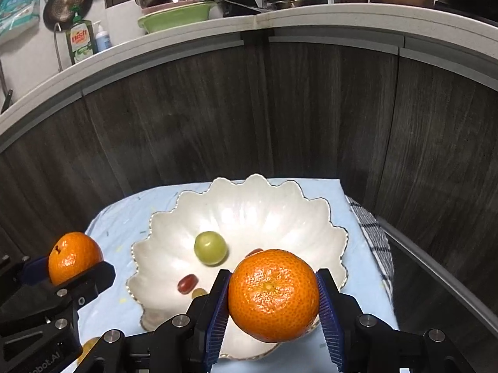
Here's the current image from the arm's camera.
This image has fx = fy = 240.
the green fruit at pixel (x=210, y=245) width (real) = 4.9 cm
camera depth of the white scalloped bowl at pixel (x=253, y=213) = 38.6 cm
